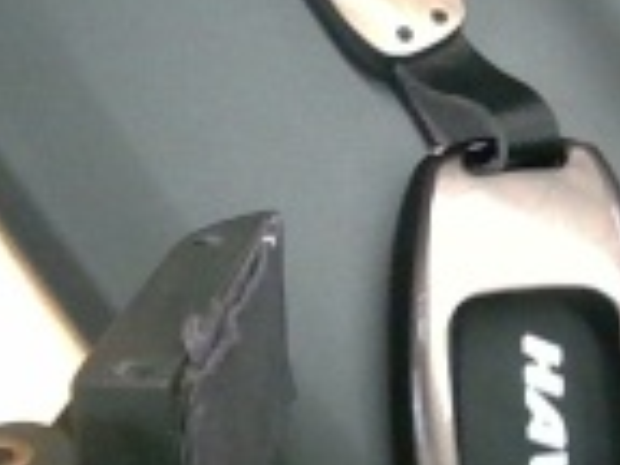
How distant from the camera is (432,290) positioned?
0.437 feet

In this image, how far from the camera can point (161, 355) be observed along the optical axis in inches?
2.92

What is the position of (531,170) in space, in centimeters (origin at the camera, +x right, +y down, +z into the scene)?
(3.3, -0.9, 13.5)

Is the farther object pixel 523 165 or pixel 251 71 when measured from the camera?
pixel 251 71

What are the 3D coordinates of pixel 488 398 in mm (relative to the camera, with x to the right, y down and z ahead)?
(26, 24, 131)

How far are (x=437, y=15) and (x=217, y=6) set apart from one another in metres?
0.04

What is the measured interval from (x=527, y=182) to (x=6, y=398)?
0.281 ft

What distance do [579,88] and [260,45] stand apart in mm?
54

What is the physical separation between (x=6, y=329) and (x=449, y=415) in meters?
0.07

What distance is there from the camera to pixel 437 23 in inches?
5.96

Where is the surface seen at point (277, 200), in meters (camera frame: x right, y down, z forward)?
(-0.005, -0.005, 0.155)

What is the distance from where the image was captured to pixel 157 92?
16.0cm

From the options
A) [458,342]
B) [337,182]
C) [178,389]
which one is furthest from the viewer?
[337,182]

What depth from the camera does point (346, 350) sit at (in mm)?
149

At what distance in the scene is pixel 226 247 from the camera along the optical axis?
9.3 centimetres

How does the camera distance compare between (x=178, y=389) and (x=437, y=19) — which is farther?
(x=437, y=19)

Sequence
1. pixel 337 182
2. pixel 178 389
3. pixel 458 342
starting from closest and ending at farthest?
pixel 178 389
pixel 458 342
pixel 337 182

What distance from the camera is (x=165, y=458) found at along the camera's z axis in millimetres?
71

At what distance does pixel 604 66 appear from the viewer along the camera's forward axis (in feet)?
0.51

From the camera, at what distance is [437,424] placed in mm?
131

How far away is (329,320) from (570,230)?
0.04m

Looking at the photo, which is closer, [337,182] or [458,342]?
[458,342]

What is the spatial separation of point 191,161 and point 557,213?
6.0 centimetres
